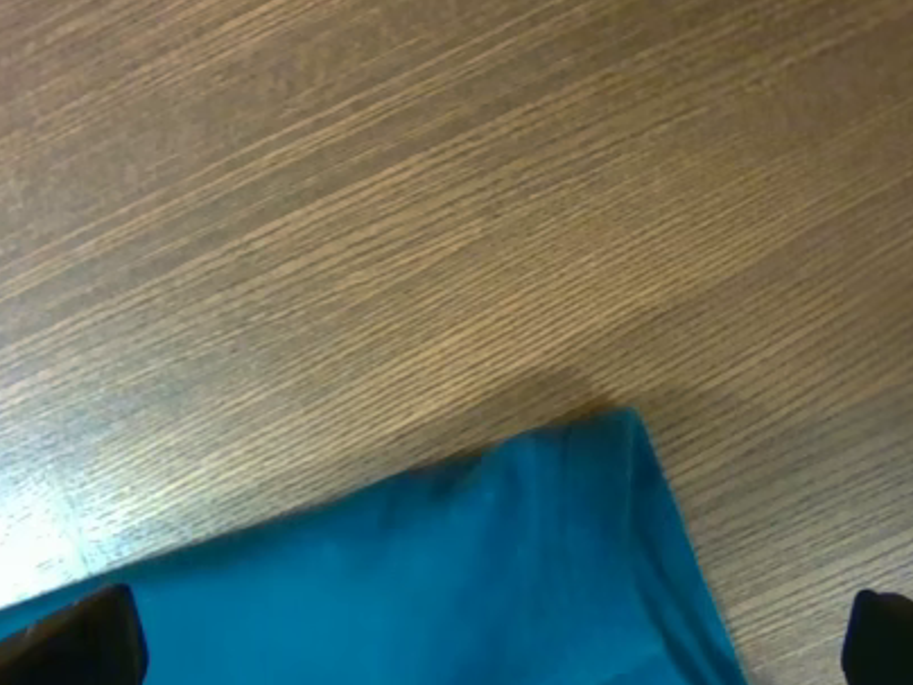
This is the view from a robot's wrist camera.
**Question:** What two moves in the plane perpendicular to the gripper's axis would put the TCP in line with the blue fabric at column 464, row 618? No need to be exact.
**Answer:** Move the gripper 15 mm to the left and 98 mm down.

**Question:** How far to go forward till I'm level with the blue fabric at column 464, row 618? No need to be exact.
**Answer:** 101 mm from the fingertips.

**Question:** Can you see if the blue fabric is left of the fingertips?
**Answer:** Yes.

